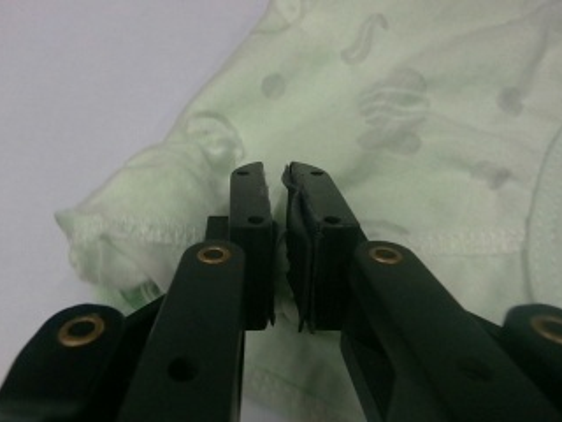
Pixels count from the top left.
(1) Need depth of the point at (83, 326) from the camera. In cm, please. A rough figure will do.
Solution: 6 cm
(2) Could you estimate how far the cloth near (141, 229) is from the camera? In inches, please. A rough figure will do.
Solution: 3 in
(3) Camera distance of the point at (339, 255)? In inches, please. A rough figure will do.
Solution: 3 in
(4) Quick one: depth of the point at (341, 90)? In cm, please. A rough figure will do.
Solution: 13 cm
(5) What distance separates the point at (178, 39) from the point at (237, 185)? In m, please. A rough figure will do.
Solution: 0.10 m
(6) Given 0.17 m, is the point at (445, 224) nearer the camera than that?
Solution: yes
